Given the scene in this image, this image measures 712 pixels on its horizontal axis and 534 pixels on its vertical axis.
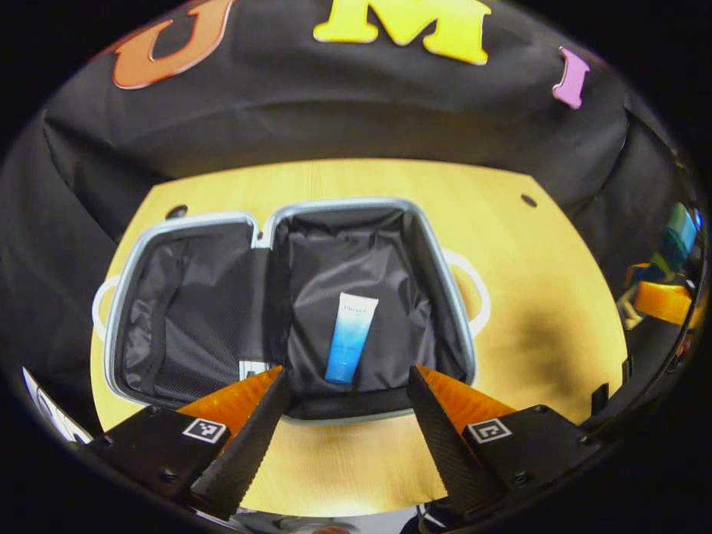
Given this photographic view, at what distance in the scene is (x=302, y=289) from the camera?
31.8cm

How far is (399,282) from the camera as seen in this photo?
0.350 meters

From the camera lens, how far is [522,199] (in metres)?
0.544

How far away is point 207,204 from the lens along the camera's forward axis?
42.6 cm

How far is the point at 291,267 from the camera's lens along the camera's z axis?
0.333 meters

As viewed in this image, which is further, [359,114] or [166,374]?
[359,114]

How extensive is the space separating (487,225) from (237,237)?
48.4cm

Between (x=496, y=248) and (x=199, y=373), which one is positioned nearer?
(x=199, y=373)

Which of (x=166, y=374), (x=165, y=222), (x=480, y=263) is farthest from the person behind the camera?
(x=480, y=263)

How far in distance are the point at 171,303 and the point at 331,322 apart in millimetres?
222

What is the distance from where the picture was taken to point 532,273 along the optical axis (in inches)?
15.92

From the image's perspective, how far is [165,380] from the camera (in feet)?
0.621

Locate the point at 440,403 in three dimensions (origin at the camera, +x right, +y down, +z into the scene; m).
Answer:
(0.041, 0.074, 0.093)

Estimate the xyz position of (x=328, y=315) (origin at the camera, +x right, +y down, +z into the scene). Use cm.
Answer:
(-3.6, 7.1, 30.4)

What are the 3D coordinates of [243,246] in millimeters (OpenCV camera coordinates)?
(-159, -34, 316)

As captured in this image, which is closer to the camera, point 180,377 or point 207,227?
point 180,377

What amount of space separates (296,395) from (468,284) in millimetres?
315

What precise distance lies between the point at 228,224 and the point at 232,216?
0.053ft

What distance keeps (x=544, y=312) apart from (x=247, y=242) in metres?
0.535

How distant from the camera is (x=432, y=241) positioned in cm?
32.4

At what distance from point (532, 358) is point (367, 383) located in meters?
0.289

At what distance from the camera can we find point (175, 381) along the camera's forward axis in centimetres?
19.1

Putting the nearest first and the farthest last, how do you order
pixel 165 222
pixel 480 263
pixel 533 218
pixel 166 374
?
1. pixel 166 374
2. pixel 165 222
3. pixel 480 263
4. pixel 533 218
